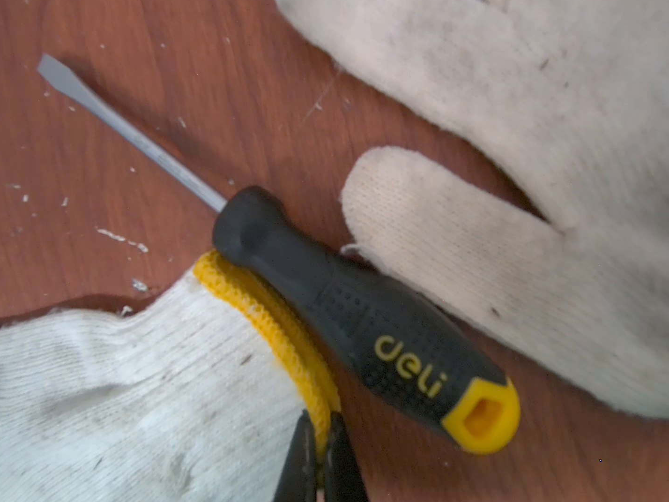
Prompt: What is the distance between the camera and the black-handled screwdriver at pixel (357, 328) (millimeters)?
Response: I'd say 73 mm.

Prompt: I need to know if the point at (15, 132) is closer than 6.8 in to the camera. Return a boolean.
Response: True

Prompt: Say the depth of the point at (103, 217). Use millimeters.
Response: Around 96 mm.

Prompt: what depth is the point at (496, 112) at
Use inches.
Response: Its depth is about 3.2 in.

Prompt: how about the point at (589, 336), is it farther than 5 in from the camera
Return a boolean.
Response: False

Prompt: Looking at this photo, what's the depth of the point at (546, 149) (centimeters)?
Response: The depth is 8.0 cm.

